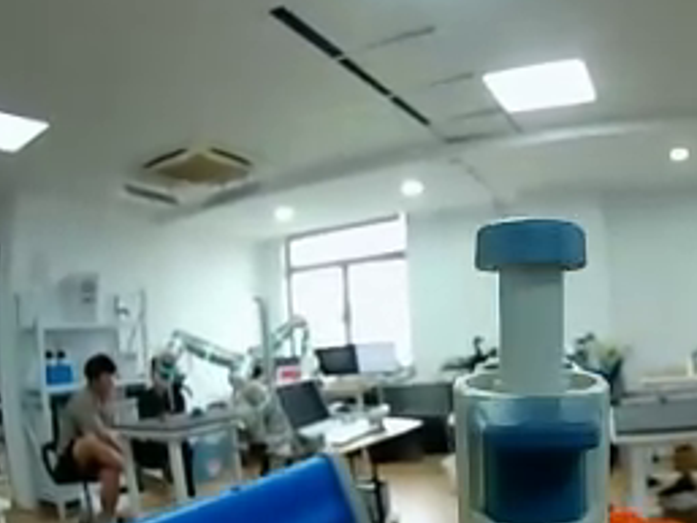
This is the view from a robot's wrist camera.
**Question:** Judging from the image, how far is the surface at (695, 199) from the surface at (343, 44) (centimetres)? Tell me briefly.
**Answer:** As the crow flies, the surface at (695, 199) to the surface at (343, 44) is 377.8 centimetres.

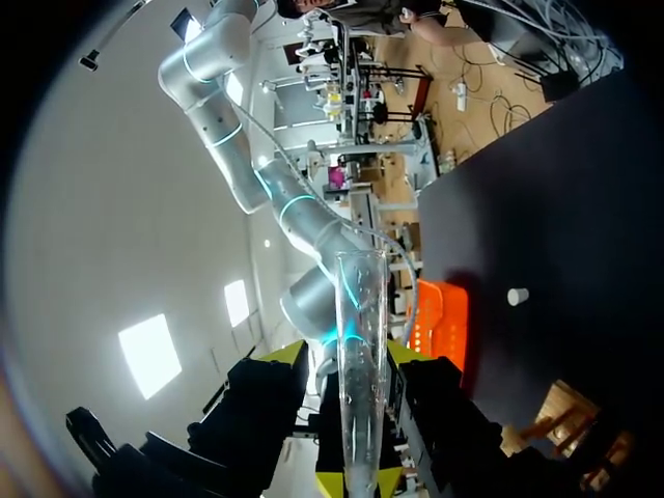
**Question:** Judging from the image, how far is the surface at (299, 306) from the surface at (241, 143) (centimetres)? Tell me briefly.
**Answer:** As the crow flies, the surface at (299, 306) to the surface at (241, 143) is 37.6 centimetres.

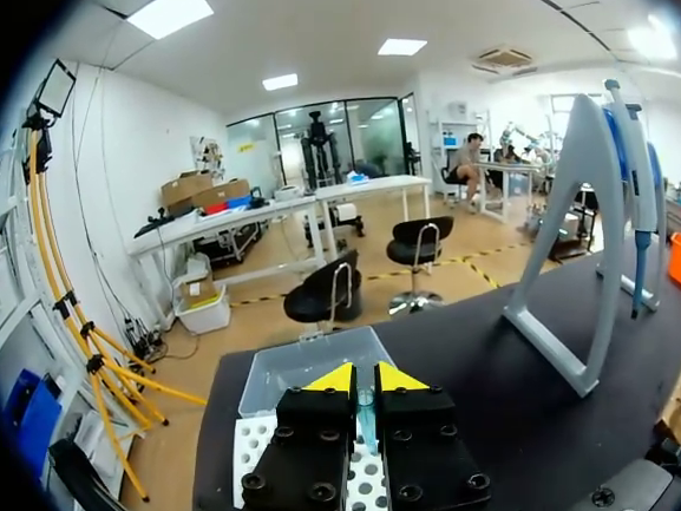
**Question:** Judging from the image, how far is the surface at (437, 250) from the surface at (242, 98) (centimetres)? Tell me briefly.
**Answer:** As the crow flies, the surface at (437, 250) to the surface at (242, 98) is 490.3 centimetres.

